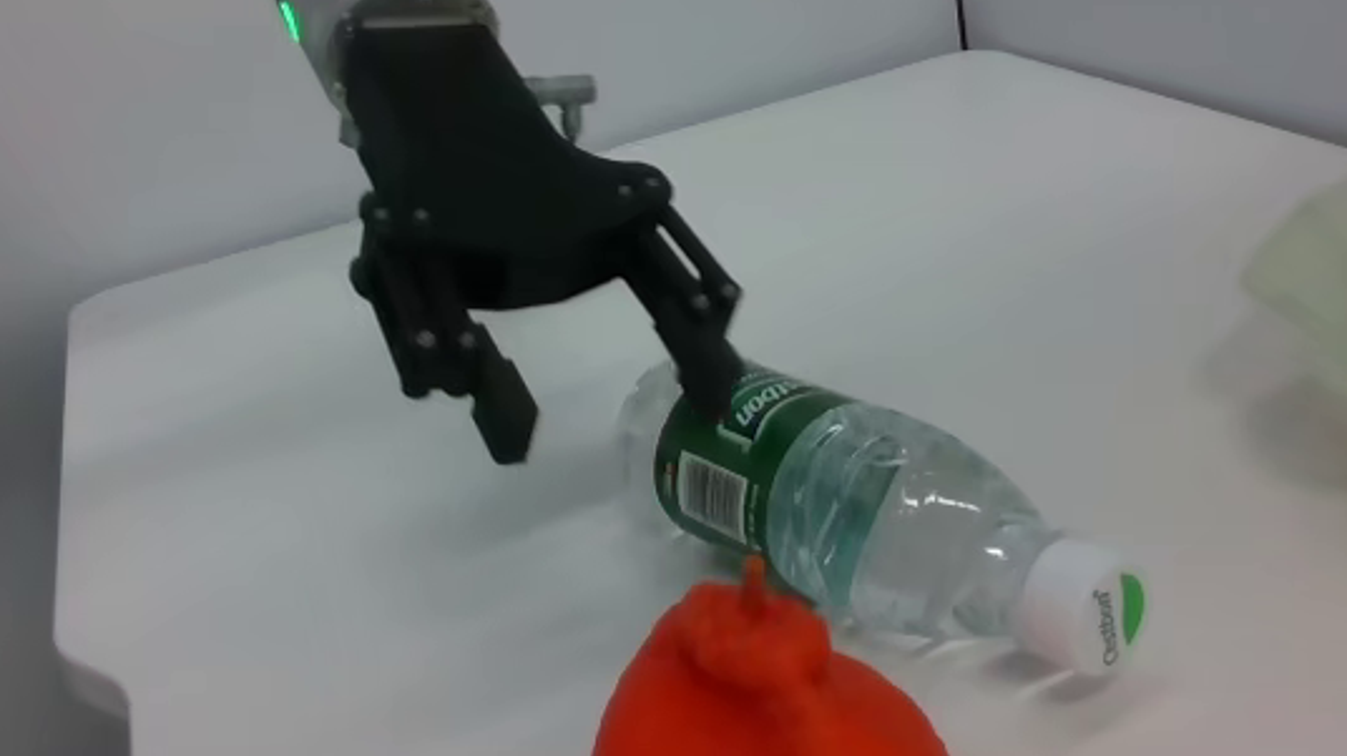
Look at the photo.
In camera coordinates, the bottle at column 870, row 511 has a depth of 41.8 cm.
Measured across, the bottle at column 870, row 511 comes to 5.9 cm.
